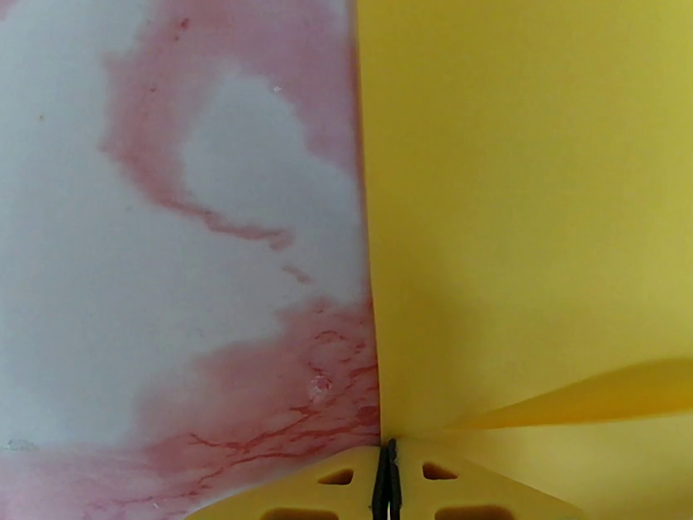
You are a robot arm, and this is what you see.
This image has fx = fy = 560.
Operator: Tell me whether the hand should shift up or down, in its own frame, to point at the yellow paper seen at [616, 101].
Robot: up
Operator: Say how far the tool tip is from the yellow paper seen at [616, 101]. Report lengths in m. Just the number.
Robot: 0.073
